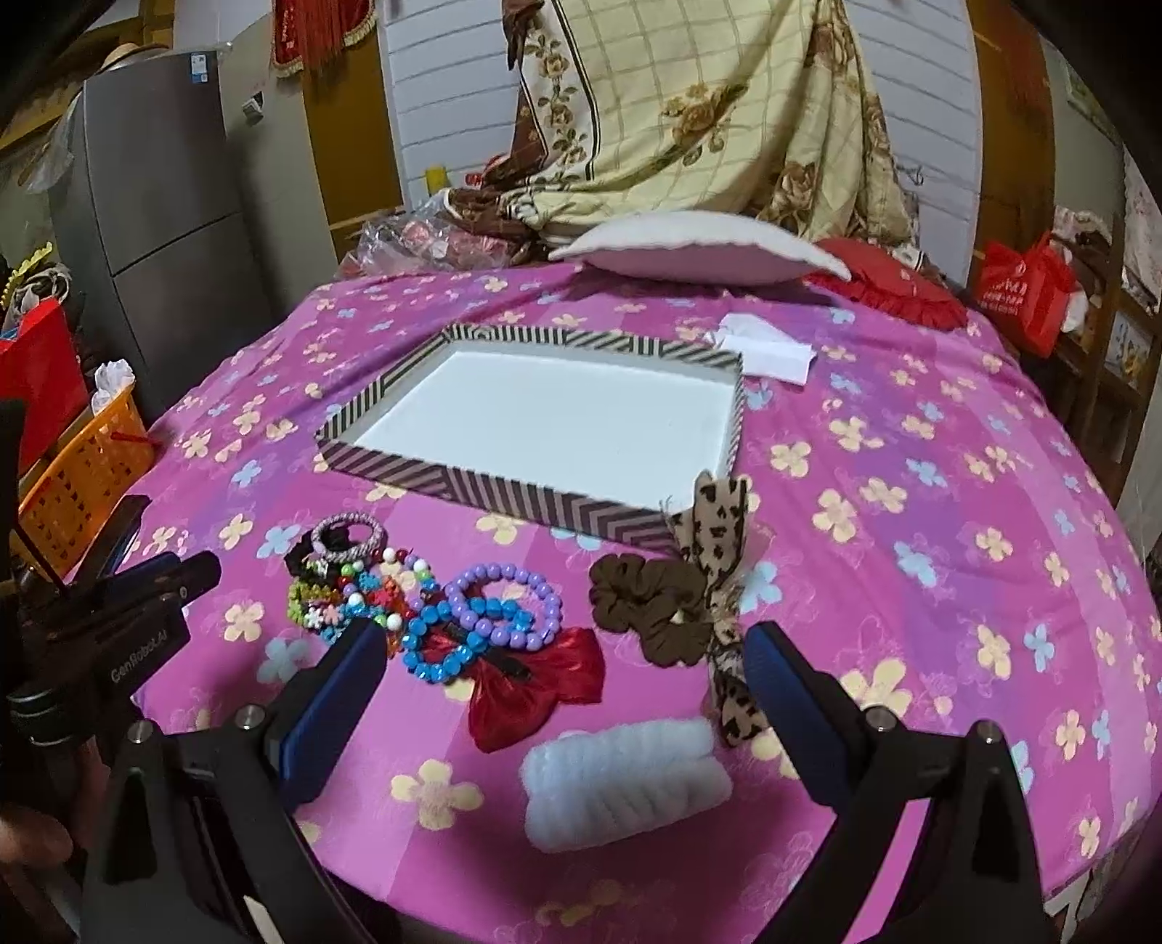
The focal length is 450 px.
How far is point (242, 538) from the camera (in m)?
0.315
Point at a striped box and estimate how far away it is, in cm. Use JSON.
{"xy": [508, 494], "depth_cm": 28.8}
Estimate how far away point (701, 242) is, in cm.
51.1
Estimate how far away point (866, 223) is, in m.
0.747
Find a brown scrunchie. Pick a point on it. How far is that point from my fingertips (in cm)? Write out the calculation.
Where the fingertips would meet: at (564, 619), depth ≈ 12.9 cm
Brown scrunchie: at (653, 606), depth ≈ 21.5 cm
Ahead = object depth − fingertip depth = 21.5 − 12.9 = 8.6 cm
Right of the fingertips ≈ 4.6 cm
Down from the fingertips ≈ 1.9 cm
Total distance = √(ahead² + right² + down²) = √(8.6² + 4.6² + 1.9²) = 9.9 cm
